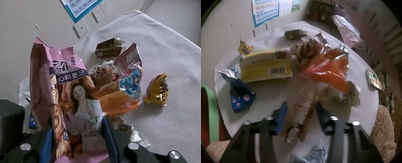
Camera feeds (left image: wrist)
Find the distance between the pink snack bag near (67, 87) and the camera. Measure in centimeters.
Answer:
12.3 centimeters.
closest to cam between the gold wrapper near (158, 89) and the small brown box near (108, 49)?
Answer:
The gold wrapper.
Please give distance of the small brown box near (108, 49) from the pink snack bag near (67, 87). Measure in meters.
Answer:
0.272 meters.
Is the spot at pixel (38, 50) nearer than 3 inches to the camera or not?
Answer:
No.
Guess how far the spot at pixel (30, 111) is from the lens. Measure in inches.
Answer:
14.4 inches.
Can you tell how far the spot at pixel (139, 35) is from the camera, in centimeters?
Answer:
39.9 centimeters.
